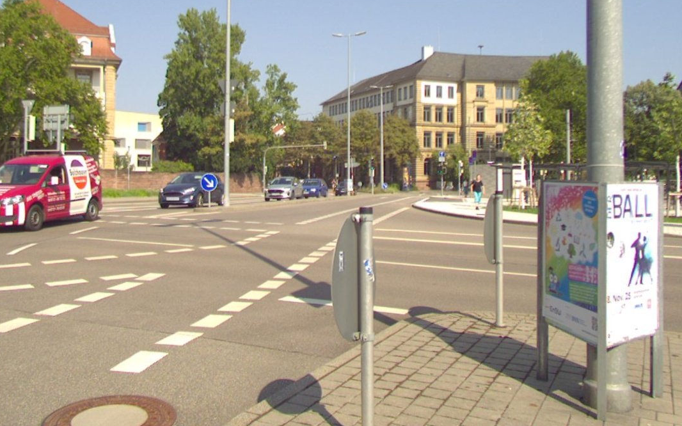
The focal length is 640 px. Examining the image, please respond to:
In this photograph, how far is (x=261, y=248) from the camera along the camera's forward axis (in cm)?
1183

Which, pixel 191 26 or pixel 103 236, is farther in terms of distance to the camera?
pixel 191 26

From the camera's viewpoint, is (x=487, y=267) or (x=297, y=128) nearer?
(x=487, y=267)

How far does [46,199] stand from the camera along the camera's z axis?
1438 centimetres

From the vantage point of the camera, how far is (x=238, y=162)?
72.4 metres

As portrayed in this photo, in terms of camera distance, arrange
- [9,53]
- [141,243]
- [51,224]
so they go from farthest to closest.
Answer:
[9,53] > [51,224] > [141,243]

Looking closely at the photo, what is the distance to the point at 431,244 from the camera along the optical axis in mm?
12772

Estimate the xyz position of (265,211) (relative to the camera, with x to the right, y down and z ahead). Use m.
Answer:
(-2.87, -0.06, 23.78)

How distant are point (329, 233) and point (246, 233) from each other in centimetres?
192

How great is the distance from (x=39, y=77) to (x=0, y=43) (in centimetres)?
453

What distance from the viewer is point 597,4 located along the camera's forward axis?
12.3 feet

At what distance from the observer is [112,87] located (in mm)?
72887

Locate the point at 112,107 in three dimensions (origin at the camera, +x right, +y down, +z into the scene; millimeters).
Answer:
(-27278, -12115, 73013)

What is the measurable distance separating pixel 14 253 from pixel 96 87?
67.3 meters

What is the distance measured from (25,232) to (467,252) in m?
9.94

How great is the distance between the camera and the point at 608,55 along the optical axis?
3.72m

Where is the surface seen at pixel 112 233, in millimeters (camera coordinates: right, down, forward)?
(-5285, 471, 14391)

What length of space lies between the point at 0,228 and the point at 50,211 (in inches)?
63.3

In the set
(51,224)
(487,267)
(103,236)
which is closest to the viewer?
(487,267)

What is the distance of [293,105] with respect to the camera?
76801 millimetres

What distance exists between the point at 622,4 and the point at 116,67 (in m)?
76.3

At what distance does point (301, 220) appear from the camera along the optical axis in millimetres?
18850

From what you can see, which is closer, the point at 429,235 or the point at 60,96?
the point at 429,235
